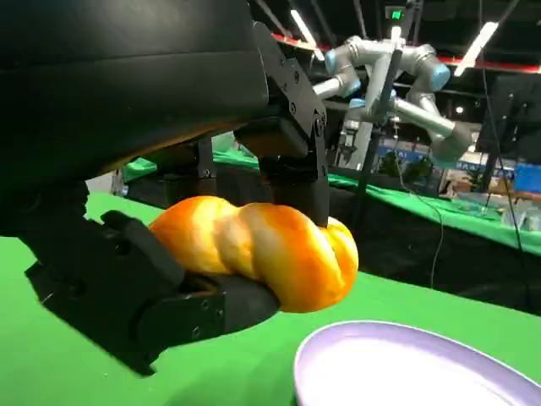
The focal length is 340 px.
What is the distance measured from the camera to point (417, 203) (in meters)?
0.916

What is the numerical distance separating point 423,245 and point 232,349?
754mm

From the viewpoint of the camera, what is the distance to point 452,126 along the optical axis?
143.3cm

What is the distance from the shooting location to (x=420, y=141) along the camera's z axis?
188.88 inches

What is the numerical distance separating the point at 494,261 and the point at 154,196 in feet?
3.463

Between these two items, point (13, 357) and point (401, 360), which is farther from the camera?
point (401, 360)

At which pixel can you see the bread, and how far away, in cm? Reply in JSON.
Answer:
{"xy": [262, 249], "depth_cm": 12.3}

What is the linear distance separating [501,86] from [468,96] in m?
3.999

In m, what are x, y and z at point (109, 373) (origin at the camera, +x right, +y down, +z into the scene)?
(-0.108, 0.111, 0.215)

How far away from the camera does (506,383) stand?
0.862 feet

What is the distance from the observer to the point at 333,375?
0.249m

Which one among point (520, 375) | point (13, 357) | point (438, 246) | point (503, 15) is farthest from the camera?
point (503, 15)

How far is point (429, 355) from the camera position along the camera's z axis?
29.5 centimetres

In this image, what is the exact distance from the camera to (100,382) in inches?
8.11

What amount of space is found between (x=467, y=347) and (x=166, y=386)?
0.253 m

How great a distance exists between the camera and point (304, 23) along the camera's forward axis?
15.564ft

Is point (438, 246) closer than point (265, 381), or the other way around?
point (265, 381)

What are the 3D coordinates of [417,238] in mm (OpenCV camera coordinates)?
(381, 91, 890)
